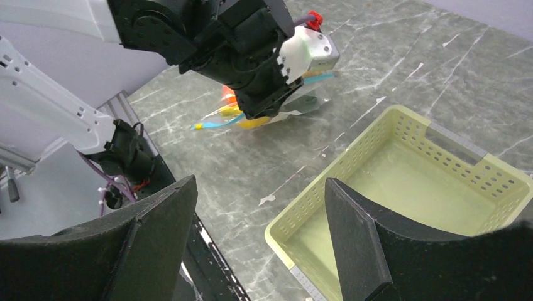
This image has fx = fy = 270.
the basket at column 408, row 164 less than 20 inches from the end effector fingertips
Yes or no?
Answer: yes
